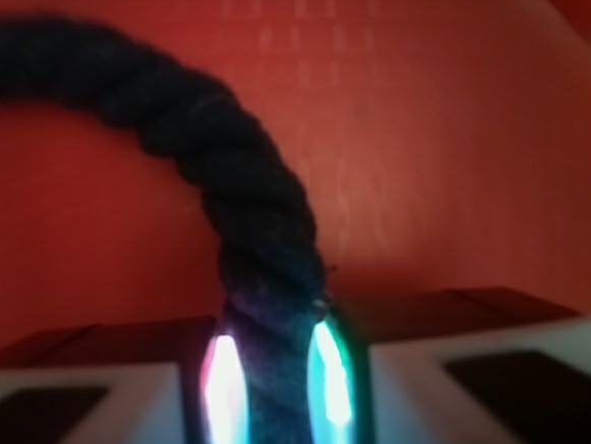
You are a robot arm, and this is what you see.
[request] Please tell me the depth of point (590, 84) as seen from the camera.
[reply] 9 centimetres
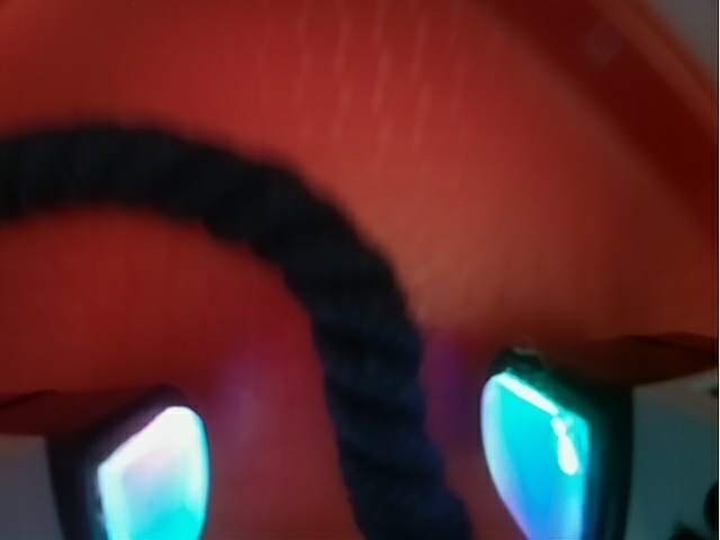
[request] Please tell me the depth of point (129, 33) as seen from the camera.
[reply] 7 centimetres
